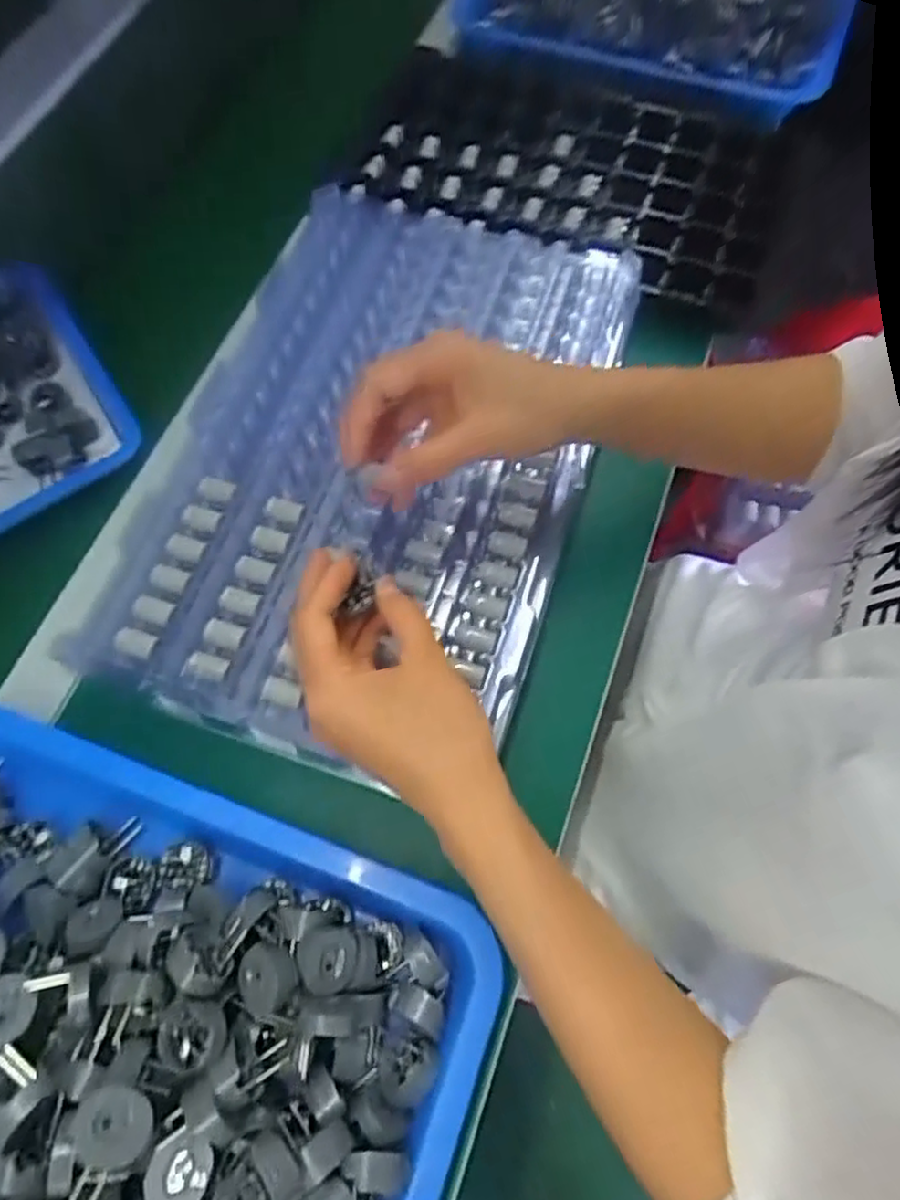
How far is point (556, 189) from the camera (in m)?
0.53
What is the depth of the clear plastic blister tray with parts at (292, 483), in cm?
43.0
